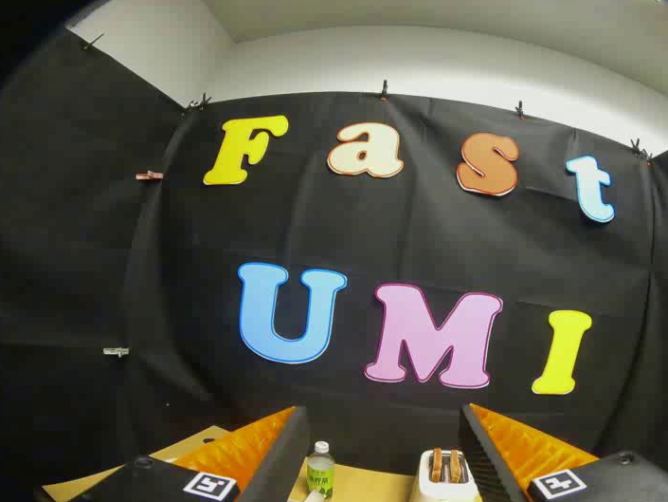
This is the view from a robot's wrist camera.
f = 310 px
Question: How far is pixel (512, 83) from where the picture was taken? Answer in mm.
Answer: approx. 956mm

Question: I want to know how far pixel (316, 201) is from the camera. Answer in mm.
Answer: approx. 909mm

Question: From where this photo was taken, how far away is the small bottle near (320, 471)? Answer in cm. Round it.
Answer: approx. 48cm

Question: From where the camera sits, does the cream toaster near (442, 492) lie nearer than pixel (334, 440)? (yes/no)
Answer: yes

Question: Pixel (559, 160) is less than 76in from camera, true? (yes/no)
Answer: yes

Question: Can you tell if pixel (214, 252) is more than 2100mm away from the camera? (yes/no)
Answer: no

